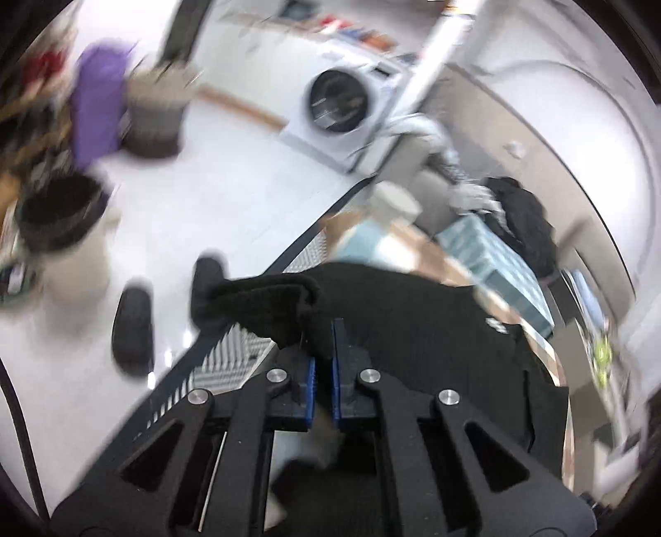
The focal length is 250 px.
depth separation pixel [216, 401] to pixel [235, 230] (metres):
0.949
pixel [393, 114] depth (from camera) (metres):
1.557
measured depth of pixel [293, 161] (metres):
1.704
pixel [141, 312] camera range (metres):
0.577
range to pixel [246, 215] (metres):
1.109
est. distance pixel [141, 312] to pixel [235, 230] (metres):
0.536
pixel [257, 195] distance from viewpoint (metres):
1.253
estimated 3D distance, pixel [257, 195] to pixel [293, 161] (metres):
0.590
